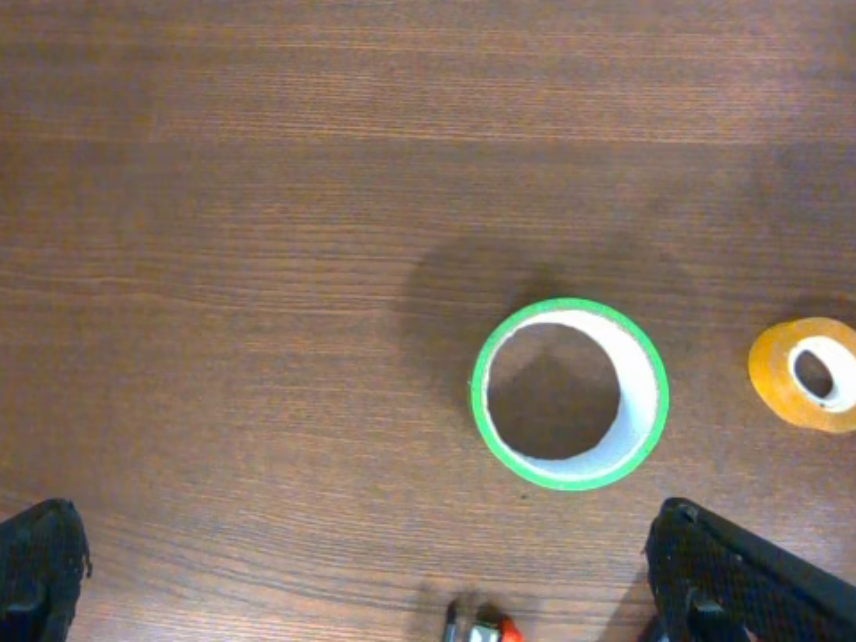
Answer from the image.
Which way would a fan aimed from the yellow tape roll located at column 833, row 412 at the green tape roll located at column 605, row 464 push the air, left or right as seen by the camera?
left

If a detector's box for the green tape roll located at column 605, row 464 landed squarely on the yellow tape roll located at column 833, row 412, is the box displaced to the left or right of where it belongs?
right

